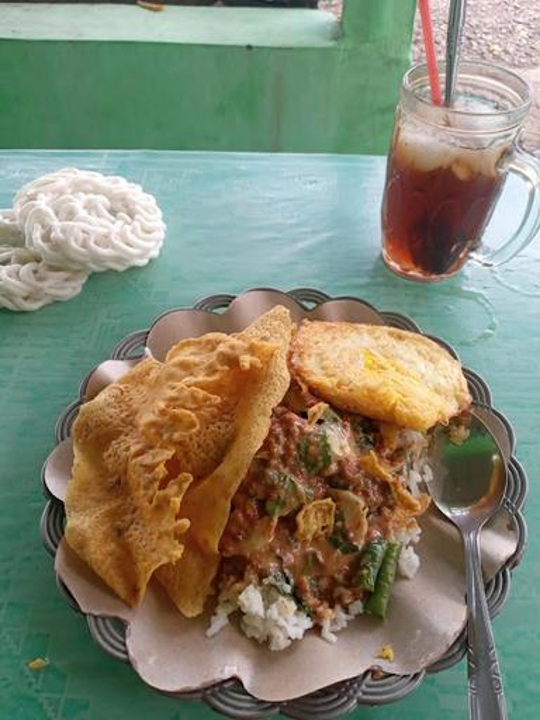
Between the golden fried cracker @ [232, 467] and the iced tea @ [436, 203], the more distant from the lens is the iced tea.
